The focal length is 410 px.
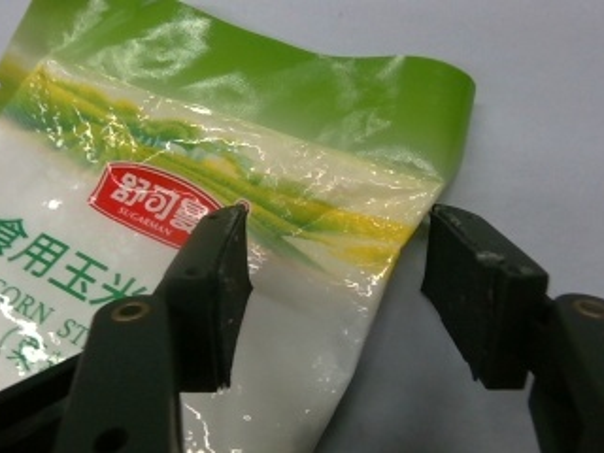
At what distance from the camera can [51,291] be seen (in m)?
0.116

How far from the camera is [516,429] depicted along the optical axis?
0.313 feet

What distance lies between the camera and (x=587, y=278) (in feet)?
0.320

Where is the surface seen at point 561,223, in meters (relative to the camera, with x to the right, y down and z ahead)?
(0.066, -0.001, 0.102)

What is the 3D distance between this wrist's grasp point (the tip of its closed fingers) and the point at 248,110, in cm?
5.0

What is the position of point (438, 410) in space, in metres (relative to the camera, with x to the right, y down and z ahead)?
(0.034, 0.046, 0.101)

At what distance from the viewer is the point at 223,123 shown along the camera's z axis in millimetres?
121

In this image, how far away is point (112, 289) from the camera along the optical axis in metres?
0.110

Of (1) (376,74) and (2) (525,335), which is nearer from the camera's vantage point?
(2) (525,335)

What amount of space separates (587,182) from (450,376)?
0.061 metres

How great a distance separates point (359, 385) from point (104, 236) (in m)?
0.081

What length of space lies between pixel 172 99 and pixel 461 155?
0.293ft

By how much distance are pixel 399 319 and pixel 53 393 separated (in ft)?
0.226

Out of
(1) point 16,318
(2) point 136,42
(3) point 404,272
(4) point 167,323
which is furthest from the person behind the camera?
(2) point 136,42

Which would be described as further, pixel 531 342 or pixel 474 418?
pixel 474 418

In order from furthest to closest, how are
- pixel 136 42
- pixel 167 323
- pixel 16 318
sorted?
pixel 136 42
pixel 16 318
pixel 167 323

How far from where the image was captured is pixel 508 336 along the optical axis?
0.069 meters

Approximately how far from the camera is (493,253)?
7.3 cm

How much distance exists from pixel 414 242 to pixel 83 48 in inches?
5.34

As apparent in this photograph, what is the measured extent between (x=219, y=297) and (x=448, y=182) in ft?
0.212

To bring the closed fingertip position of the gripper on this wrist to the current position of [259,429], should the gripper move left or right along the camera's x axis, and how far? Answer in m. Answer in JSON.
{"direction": "left", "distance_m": 0.022}

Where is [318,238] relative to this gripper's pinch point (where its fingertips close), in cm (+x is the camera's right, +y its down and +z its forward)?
(-0.8, -0.3, -1.3)

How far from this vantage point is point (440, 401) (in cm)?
10.1

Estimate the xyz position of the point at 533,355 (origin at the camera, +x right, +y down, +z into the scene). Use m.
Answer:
(0.040, 0.022, 0.069)

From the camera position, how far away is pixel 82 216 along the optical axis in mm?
124

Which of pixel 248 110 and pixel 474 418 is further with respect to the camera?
pixel 248 110

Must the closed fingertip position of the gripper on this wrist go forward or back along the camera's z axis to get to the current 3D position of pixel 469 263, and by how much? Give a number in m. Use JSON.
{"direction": "back", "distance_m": 0.036}
